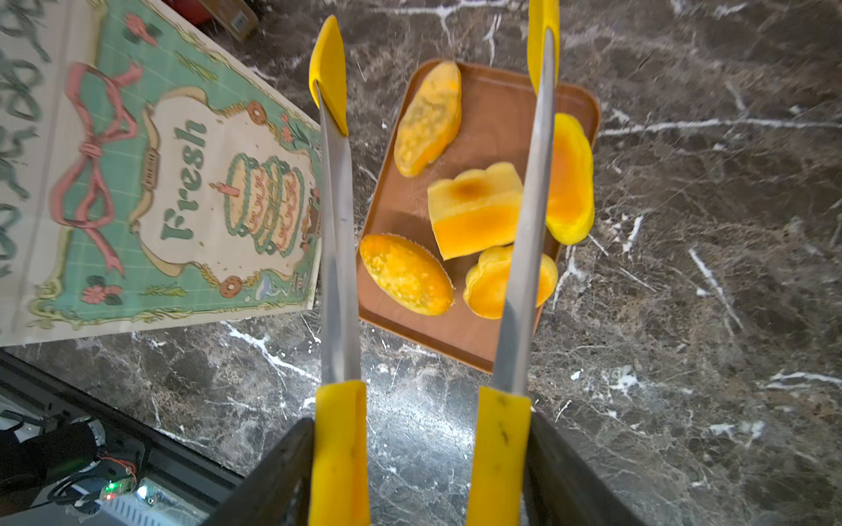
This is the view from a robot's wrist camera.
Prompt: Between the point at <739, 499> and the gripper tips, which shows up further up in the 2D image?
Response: In the 2D image, the gripper tips appear further up.

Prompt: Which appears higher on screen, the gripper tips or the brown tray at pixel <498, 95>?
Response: The brown tray at pixel <498, 95> is higher in the picture.

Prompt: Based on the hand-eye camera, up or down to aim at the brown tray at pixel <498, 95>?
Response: I'd say up.

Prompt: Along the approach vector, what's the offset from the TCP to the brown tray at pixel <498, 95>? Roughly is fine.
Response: Around 33 centimetres forward.

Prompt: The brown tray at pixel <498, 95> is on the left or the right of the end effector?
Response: For the brown tray at pixel <498, 95>, it's right.

